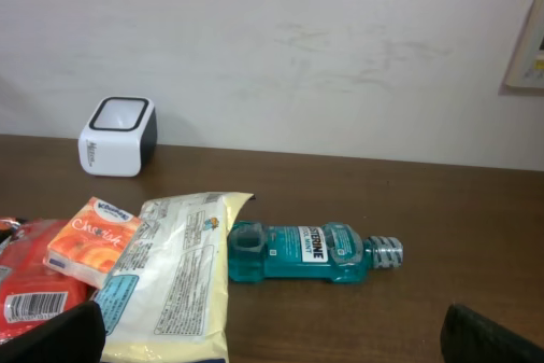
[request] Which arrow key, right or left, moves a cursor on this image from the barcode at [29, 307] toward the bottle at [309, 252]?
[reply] right
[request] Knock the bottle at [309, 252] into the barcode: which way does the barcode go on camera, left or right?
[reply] left
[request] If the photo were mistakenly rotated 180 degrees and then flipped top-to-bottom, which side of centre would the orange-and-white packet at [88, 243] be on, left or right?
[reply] right
